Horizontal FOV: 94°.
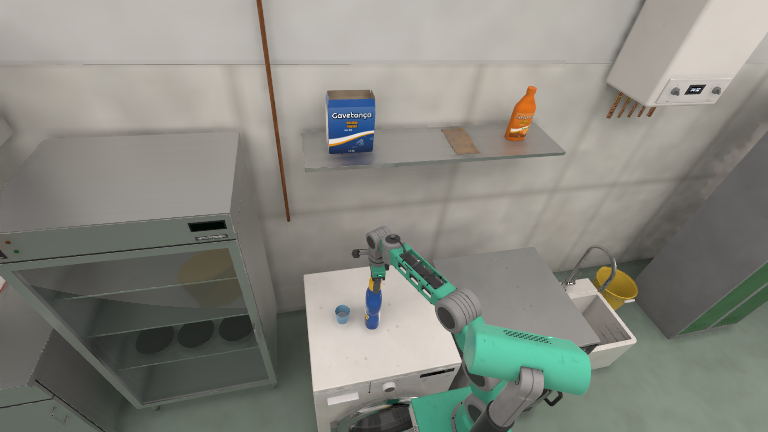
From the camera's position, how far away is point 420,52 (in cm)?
150.1

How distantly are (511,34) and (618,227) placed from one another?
1939 mm

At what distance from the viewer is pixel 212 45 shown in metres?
1.311

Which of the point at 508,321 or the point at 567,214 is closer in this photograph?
the point at 508,321

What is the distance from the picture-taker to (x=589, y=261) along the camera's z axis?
2.999 m

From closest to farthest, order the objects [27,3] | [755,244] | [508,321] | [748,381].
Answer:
1. [27,3]
2. [508,321]
3. [755,244]
4. [748,381]

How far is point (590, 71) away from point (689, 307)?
182.4cm

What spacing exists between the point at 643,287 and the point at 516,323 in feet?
5.884

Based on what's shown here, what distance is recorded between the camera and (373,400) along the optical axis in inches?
59.29

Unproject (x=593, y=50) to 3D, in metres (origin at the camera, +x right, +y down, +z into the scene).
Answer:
(0.977, -0.772, 1.678)

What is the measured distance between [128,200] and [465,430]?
1264 mm

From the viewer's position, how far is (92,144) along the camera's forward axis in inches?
53.39

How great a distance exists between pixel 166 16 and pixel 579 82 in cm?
179.0

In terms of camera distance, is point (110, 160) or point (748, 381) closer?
point (110, 160)

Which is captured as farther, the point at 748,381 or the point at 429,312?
the point at 748,381

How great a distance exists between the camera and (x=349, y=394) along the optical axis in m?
1.412

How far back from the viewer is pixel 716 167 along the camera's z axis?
8.229ft

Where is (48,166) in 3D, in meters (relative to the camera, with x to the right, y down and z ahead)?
(-1.158, -0.171, 1.242)

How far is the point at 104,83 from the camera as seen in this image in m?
1.310

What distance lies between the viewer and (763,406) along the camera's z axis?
229.3 centimetres

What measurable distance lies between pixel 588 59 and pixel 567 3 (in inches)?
12.67

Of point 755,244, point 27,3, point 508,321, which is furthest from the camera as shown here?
point 755,244

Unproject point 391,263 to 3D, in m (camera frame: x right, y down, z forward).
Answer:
(0.024, 0.152, 1.154)
